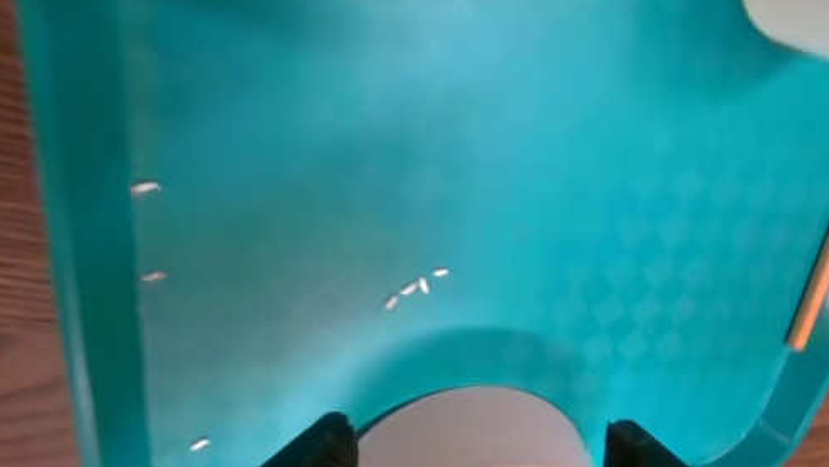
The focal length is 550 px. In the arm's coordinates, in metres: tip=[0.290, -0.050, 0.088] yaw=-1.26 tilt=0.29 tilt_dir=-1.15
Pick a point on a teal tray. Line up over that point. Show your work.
Teal tray: at (516, 115)
Where the gripper would land: (398, 236)
Offset right in the picture ≈ 0.039 m
Offset up in the picture ≈ 0.038 m
Picture right, in the arm's axes = (cos(yaw), sin(yaw)) = (cos(-1.26), sin(-1.26)) = (0.306, -0.952)
Picture up, in the arm's axes = (-sin(yaw), cos(yaw)) = (0.952, 0.306)
Move = offset right × picture right + offset up × picture up = 0.039 × (0.306, -0.952) + 0.038 × (0.952, 0.306) = (0.048, -0.026) m
Goal = tip + move = (0.290, -0.050) + (0.048, -0.026) = (0.338, -0.076) m
Distance to move = √(0.048² + (-0.026)²) = 0.055 m
Lined up to begin with (within 0.02 m)? 0.055 ≥ 0.02, so no
